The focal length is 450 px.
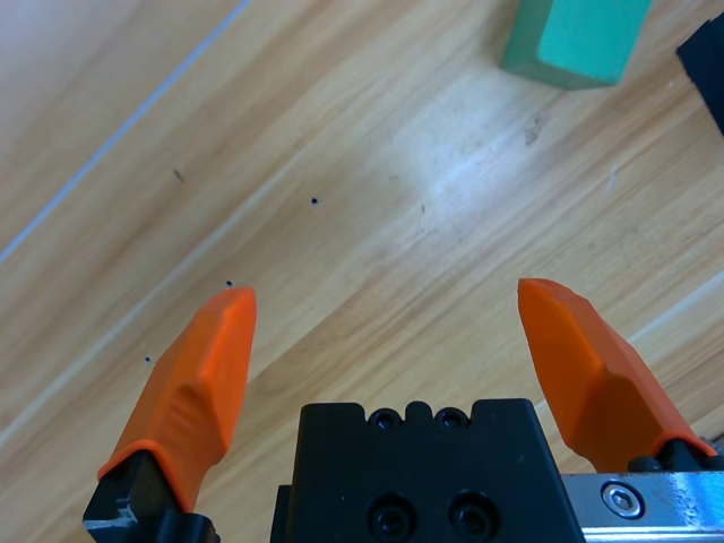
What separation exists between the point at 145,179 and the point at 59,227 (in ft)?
0.18

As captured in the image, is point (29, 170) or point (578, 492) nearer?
point (578, 492)

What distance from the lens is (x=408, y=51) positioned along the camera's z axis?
217mm

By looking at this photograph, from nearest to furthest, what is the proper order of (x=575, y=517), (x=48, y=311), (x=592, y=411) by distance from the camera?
(x=575, y=517)
(x=592, y=411)
(x=48, y=311)

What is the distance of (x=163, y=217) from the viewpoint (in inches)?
9.29

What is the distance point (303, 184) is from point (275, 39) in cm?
7.0

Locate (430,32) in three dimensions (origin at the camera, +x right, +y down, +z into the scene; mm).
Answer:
(34, -118, 215)

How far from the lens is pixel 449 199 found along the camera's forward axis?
24.3cm

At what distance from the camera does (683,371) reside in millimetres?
291

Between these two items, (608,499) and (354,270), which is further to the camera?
(354,270)

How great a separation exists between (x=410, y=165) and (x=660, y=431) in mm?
179

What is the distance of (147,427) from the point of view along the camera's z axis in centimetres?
8.1

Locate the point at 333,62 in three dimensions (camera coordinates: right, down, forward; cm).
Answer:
(-1.4, -10.4, 21.7)

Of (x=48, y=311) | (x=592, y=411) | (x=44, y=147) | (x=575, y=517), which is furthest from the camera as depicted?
(x=48, y=311)

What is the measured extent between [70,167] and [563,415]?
0.808 ft

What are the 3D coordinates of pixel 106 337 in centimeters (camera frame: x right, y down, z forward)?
(-14.7, 3.6, 25.6)

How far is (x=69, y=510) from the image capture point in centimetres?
29.4

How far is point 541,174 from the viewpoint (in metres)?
0.24

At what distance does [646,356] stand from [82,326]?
347 mm

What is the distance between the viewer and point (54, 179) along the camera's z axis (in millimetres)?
226

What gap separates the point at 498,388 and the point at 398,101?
0.608ft

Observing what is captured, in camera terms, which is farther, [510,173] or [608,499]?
[510,173]

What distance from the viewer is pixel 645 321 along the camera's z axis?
276mm
